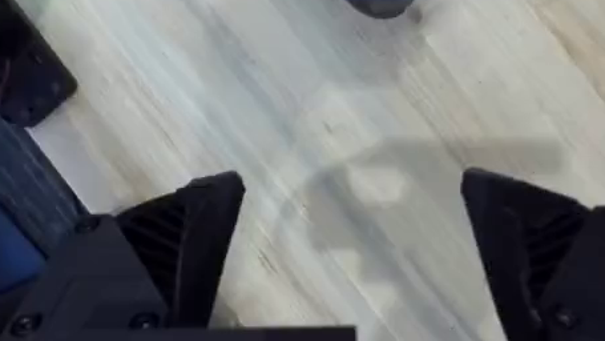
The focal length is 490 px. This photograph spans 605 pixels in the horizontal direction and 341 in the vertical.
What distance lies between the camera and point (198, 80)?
46.9 cm

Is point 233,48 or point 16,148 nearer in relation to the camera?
point 233,48

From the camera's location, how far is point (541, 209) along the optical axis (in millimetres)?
143

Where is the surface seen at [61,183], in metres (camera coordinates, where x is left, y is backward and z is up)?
(0.692, -1.485, -0.035)

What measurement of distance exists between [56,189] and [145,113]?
3.795 ft

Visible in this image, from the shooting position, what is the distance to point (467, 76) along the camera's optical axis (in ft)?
1.394

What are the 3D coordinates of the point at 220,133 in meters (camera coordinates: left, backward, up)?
(0.077, -0.471, 0.035)

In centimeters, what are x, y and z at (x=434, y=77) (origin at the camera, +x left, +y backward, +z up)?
(-12.0, -43.0, 8.4)

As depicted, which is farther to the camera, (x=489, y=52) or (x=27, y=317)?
(x=489, y=52)

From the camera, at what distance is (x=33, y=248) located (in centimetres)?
149.3

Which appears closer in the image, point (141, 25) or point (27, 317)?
point (27, 317)

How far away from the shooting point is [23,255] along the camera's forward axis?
1497mm

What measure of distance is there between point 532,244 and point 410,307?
34.4 centimetres

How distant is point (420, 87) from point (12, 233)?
4.739 ft

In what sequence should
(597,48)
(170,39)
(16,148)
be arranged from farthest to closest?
(16,148)
(170,39)
(597,48)

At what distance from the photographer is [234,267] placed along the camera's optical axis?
483mm

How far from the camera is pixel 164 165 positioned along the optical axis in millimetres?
484

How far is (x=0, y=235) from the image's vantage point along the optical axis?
1.508 metres

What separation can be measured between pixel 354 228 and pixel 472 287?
122 millimetres

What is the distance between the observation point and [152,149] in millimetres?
485

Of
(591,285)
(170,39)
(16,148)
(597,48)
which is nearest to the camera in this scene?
(591,285)

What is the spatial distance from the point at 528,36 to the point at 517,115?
70mm

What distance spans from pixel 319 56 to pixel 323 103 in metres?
0.043
